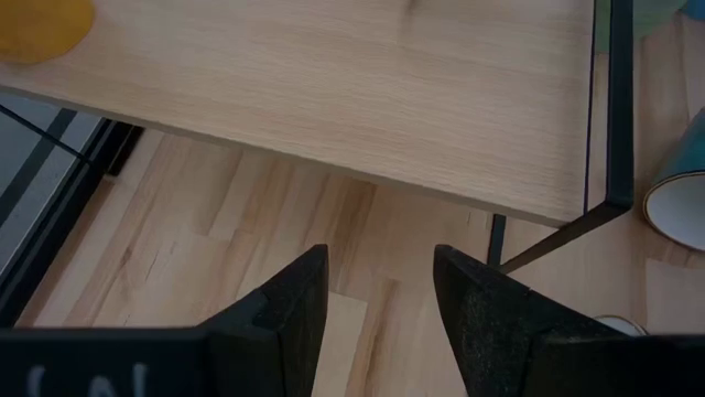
If the frame stays fixed, which way must the picture move to put the orange mug at 45,25 in the centre, left or right?
A) right
B) left
A
Which way, left or right in the image, would the orange mug at 45,25 be shoved if the ribbed teal ceramic mug at 674,200 were pushed straight into it?
A) right
B) left
B
Which vertical edge of the frame is the closest one to the ribbed teal ceramic mug at 674,200, left or right?
A) left
B) right
B
